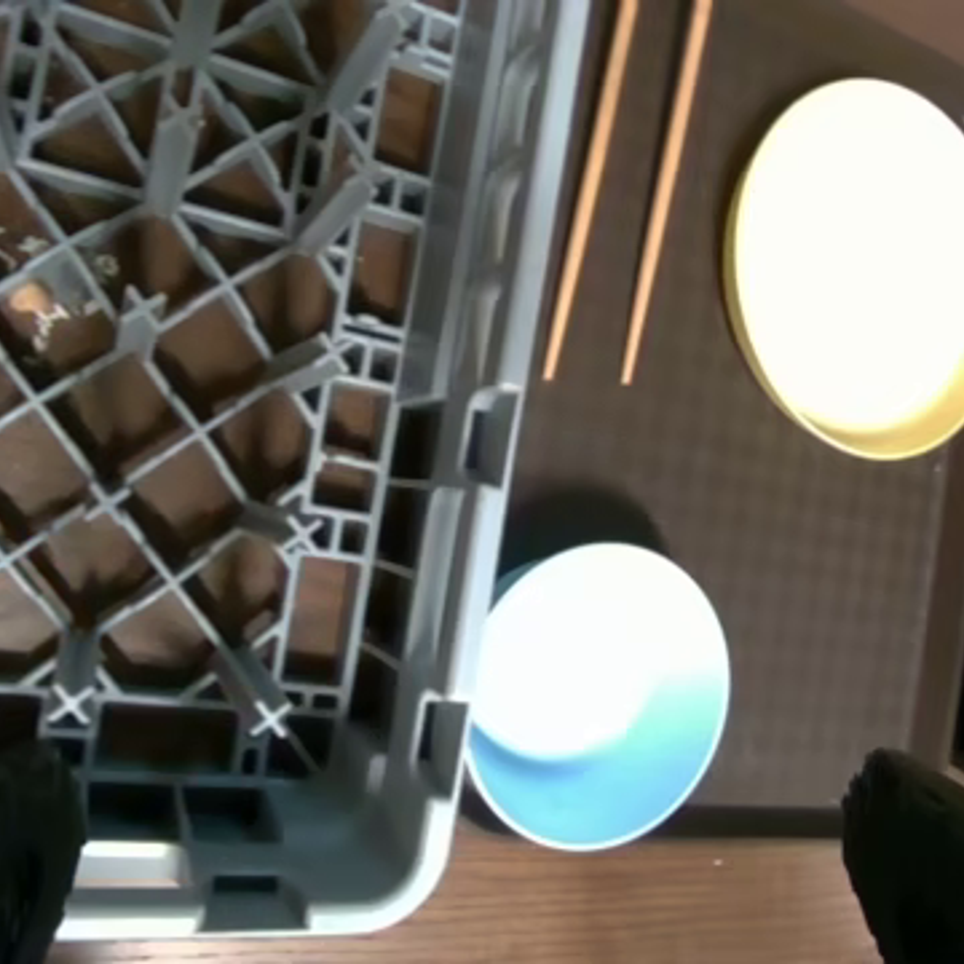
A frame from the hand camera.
Considering only the image, should the light blue bowl seen at column 590, row 799 be slid left or right to align with the gripper?
a) left
b) right

a

Left or right: which lateral move takes the gripper toward the big grey plastic dish rack seen at column 231, row 852?
a) right
b) left

b

Is 6 cm of forward travel too little to carry the fingertips to the point where they line up with the big grey plastic dish rack seen at column 231, row 852?
a) Yes
b) No

a

fingertips short of the light blue bowl seen at column 590, row 799 after moving the gripper 10 cm forward?
a) No
b) Yes

b

